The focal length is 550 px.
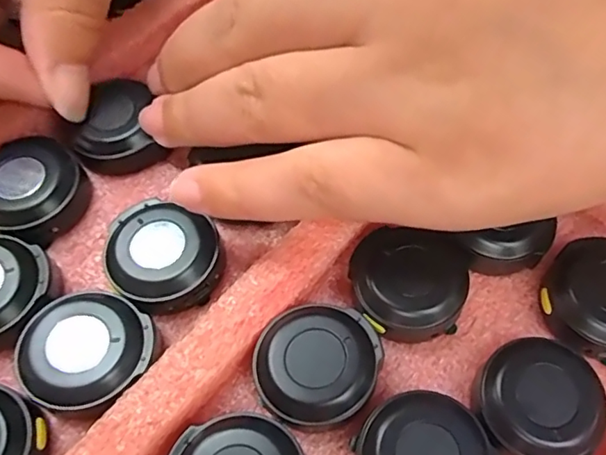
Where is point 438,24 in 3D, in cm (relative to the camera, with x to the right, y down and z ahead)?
(2.6, -3.8, 10.5)

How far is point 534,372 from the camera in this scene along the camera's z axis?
0.396 feet

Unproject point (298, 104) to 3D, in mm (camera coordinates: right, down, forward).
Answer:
(0, -26, 122)

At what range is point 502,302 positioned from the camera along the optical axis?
0.465 feet

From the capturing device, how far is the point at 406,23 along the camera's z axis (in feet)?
0.353

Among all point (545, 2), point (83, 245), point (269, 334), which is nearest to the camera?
point (545, 2)

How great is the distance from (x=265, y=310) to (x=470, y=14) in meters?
0.080

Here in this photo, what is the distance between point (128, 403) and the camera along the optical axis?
0.125 metres

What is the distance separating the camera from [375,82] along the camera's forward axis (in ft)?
0.368

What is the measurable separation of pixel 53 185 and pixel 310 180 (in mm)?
79

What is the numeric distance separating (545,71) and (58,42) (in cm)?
12.3

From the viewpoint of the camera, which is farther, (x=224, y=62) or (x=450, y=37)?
(x=224, y=62)

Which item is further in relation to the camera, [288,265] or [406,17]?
[288,265]

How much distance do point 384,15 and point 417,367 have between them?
0.269ft

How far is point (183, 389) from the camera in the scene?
0.125 meters

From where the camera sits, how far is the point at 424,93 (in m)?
0.108

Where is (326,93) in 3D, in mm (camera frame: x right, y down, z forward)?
(6, -28, 118)

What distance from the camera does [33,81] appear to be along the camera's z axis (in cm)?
15.9

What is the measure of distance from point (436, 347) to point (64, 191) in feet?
0.357

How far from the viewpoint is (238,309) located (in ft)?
0.443

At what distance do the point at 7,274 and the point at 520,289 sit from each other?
0.132m

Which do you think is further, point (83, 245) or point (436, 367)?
point (83, 245)

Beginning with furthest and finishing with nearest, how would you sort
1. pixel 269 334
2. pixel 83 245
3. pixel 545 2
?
1. pixel 83 245
2. pixel 269 334
3. pixel 545 2
